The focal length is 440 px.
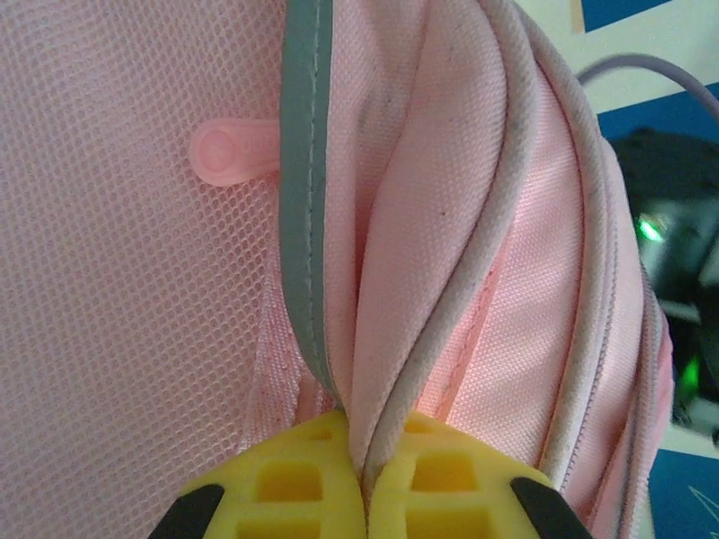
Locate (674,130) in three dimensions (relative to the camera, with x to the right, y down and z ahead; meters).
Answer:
(0.416, -0.183, 0.578)

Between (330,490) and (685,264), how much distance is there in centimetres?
19.2

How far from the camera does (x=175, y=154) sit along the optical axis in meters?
0.111

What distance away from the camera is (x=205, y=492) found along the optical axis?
2.41 inches

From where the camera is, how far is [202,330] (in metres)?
0.112

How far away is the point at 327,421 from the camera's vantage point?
0.084m

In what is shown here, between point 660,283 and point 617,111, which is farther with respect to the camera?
point 617,111

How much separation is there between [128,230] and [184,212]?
16 mm

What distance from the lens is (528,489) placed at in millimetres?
61

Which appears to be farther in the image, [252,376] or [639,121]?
[639,121]

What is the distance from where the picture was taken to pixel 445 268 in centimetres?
7.5

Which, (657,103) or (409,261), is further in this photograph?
(657,103)

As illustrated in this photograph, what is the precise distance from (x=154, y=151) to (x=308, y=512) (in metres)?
0.095

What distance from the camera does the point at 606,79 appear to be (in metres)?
0.605

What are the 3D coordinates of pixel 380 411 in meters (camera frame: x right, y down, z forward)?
(0.003, 0.024, 0.074)

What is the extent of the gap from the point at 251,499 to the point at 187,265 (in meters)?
0.068

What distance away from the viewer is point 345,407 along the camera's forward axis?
8.6 centimetres
